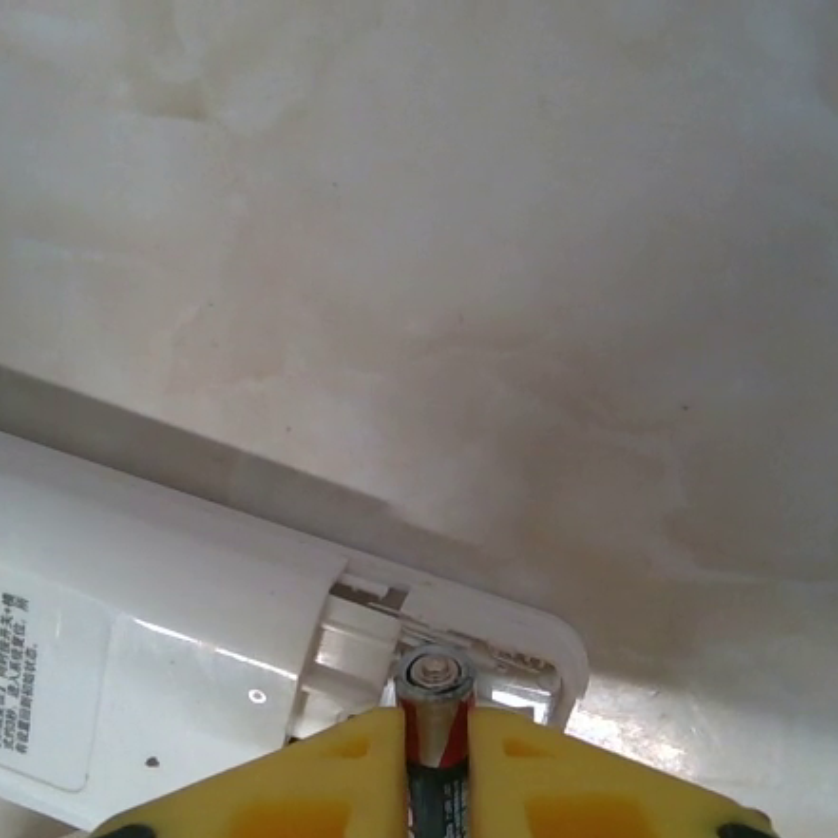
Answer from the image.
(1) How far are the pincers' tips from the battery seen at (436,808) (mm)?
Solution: 7 mm
